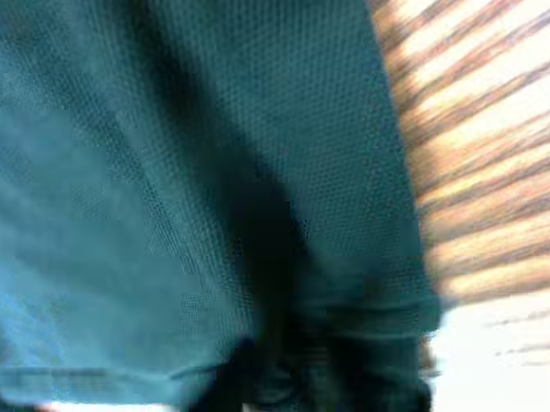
Q: What's the camera depth reading for the point at [389, 350] (inches)? Answer in JSON.
A: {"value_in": 3.1}
Q: What's the camera depth reading for the point at [15, 370] (inches)? Answer in JSON.
A: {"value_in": 6.7}
Q: What's the camera depth reading for the point at [110, 321] (inches)? Answer in JSON.
A: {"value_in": 4.8}
Q: What's the camera depth reading for the point at [369, 66] (inches)? Answer in JSON.
A: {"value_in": 1.9}
Q: What's the camera depth reading for the point at [463, 47] (inches)? Answer in JSON.
A: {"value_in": 1.7}
